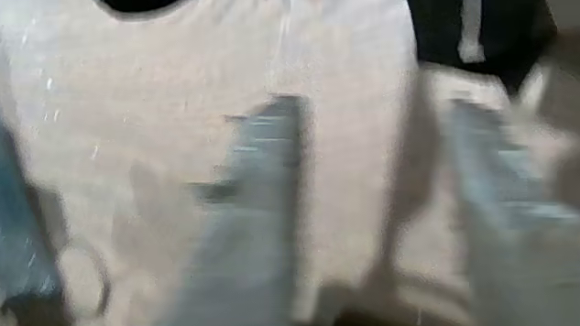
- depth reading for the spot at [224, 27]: 37.9 centimeters
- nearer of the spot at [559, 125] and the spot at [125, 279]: The spot at [559, 125]
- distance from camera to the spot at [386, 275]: 39.0 centimeters
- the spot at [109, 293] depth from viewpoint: 57.3 centimeters
